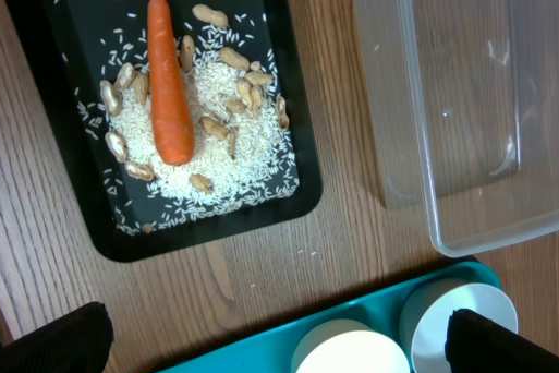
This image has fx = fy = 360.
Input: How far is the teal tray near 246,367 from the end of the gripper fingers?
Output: approximately 29.4 centimetres
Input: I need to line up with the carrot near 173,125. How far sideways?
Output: left: 8.1 centimetres
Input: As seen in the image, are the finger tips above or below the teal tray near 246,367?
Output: above
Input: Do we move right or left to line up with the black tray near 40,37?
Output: left
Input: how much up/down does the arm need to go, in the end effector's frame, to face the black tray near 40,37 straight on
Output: up: 6.4 centimetres
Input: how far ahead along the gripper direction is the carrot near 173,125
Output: approximately 19.3 centimetres
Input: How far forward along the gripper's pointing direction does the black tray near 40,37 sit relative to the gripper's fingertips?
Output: approximately 21.0 centimetres
